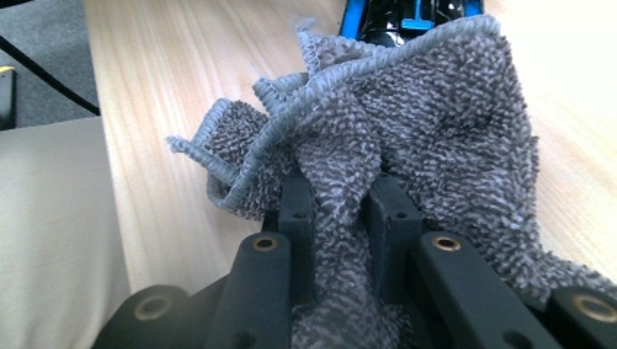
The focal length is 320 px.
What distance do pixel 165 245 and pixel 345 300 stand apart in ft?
0.268

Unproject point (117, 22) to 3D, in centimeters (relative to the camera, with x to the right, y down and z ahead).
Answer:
(-12.0, -9.5, 19.7)

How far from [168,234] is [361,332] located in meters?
0.088

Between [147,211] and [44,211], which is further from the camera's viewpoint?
[44,211]

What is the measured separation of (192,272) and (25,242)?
140mm

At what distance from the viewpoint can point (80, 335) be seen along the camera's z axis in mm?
163

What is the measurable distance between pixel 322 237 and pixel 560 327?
0.163 ft

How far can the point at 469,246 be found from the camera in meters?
0.067

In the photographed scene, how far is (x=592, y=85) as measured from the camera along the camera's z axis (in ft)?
0.486

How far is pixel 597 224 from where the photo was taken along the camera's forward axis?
11.7cm

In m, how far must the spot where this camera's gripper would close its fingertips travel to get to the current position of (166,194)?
0.074

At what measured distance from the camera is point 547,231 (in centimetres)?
11.7

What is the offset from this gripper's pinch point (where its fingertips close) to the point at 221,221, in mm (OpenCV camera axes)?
(-44, 13, 16)

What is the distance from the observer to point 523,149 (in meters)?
0.084

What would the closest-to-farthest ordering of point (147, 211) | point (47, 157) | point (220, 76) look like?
point (147, 211)
point (220, 76)
point (47, 157)

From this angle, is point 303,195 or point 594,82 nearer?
point 303,195

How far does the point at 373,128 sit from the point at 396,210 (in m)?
0.028

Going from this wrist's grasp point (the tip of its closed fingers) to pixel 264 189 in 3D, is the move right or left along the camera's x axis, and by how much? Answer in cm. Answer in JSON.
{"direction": "left", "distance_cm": 2.2}

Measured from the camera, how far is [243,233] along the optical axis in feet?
0.394

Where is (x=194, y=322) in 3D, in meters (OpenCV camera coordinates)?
(-0.020, 0.026, 0.054)

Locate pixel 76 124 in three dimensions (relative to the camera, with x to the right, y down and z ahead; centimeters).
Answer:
(-18.9, -4.1, 25.6)

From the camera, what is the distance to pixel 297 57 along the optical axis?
170 mm

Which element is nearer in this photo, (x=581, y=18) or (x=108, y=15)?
(x=581, y=18)

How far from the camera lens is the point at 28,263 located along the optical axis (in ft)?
0.590

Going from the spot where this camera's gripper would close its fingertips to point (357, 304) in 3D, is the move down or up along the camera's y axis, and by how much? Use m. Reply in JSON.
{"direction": "down", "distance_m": 0.026}

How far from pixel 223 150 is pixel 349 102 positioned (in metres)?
0.046

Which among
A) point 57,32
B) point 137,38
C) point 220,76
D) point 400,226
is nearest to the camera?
point 400,226
